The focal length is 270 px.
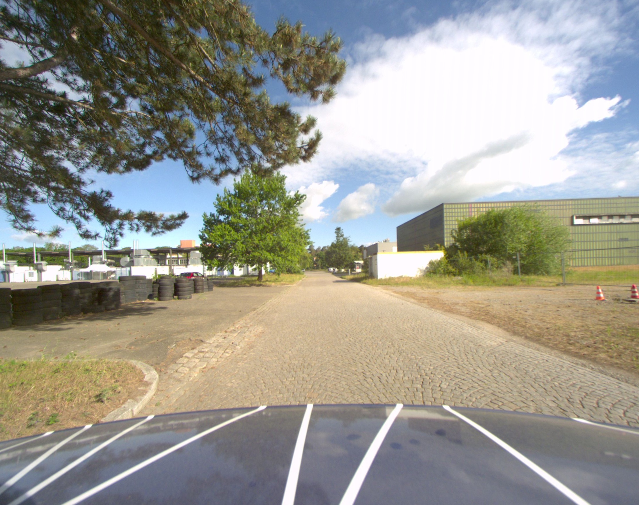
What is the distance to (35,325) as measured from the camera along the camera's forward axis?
766 cm

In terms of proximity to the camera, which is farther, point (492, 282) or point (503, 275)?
point (503, 275)

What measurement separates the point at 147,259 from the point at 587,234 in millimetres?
79761

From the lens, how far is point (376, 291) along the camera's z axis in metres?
16.3

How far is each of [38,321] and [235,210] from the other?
643 inches

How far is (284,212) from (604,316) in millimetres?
25144

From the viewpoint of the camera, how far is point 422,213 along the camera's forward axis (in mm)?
47262

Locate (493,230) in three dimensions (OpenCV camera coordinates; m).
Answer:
(15.78, -1.92, 24.85)

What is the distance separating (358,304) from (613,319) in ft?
23.4

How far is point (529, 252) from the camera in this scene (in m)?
25.7

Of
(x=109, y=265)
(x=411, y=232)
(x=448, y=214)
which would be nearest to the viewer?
(x=448, y=214)

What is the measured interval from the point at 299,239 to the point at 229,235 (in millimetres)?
6436

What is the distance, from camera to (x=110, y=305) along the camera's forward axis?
10.0 metres

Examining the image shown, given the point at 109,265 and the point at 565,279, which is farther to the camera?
the point at 109,265

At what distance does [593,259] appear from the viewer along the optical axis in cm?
3928

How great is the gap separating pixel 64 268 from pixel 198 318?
7957 centimetres

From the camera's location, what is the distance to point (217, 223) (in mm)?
23848

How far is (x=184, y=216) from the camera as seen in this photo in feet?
26.4

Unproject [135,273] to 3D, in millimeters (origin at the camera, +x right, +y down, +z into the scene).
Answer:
(-40592, 4753, 56986)

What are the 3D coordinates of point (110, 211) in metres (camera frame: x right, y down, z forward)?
(-5.51, -1.07, 6.90)

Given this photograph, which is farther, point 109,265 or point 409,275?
point 109,265

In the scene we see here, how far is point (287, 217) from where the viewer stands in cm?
2513

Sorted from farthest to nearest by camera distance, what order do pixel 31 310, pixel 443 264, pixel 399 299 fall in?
pixel 443 264, pixel 399 299, pixel 31 310
